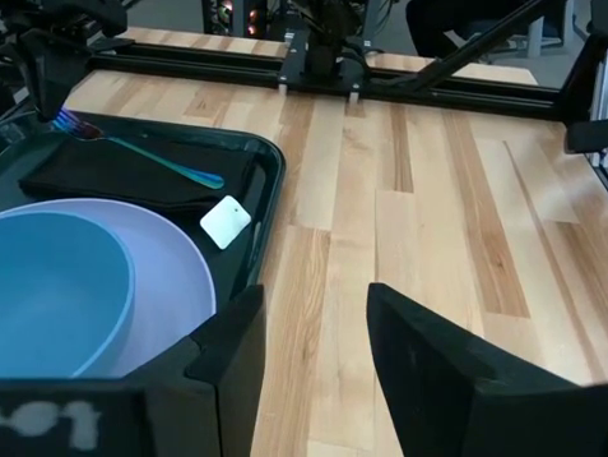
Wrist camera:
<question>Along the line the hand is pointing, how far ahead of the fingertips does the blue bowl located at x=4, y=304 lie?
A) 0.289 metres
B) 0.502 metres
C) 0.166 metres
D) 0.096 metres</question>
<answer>C) 0.166 metres</answer>
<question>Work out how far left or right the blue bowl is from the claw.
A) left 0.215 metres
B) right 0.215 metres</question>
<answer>A) left 0.215 metres</answer>
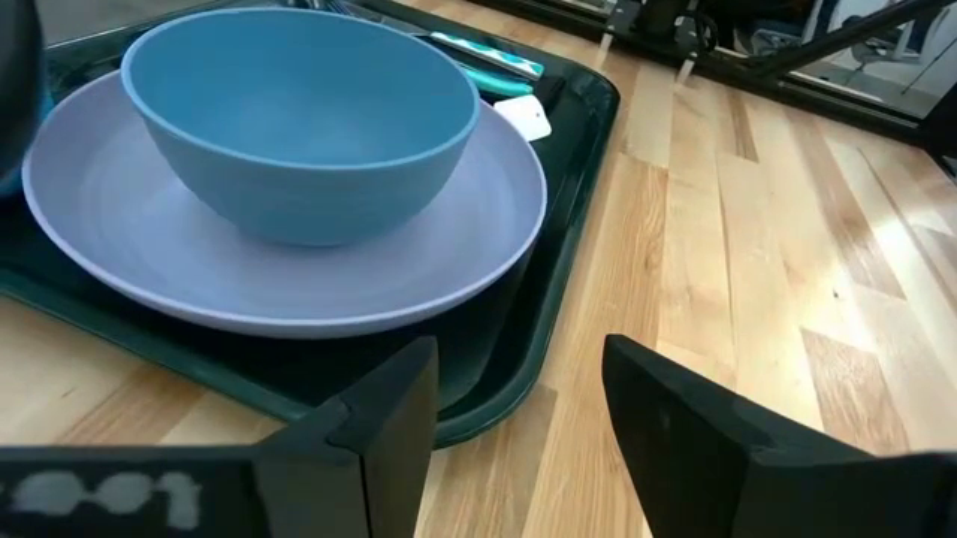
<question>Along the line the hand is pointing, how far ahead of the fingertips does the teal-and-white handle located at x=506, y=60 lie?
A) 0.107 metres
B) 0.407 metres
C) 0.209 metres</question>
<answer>B) 0.407 metres</answer>
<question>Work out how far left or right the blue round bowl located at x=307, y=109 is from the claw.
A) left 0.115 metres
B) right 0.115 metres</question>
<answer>A) left 0.115 metres</answer>
